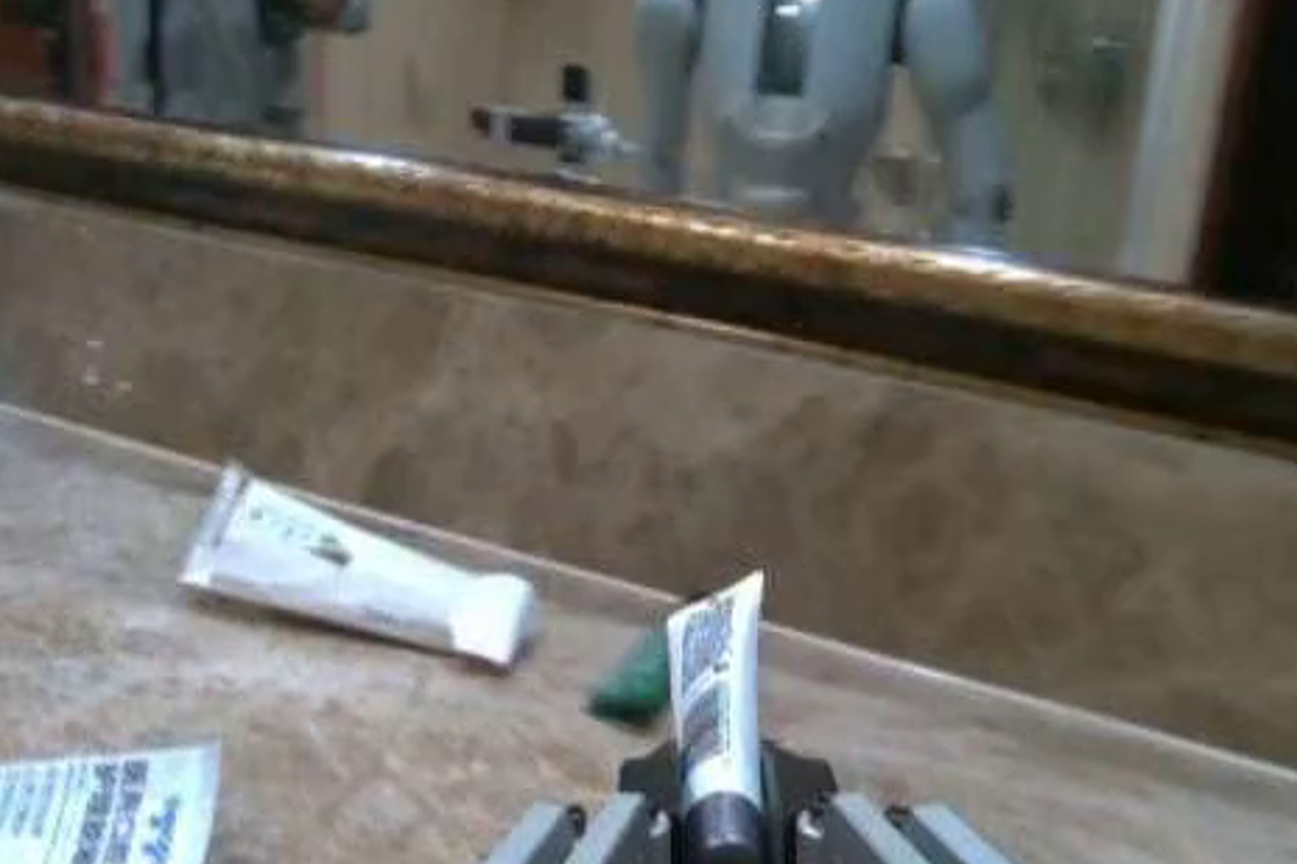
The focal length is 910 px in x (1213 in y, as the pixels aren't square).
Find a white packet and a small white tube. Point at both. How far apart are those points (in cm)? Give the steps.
White packet: pixel (93, 840), depth ≈ 28.2 cm
Small white tube: pixel (266, 546), depth ≈ 45.8 cm
Gap across the image ≈ 6.6 cm
Depth gap = 45.8 - 28.2 = 17.6 cm
Distance = √(gap across the image² + depth gap²) = √(6.6² + 17.6²) = 18.8 cm
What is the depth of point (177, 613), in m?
0.451
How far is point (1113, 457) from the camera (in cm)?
48.3
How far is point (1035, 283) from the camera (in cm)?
47.0
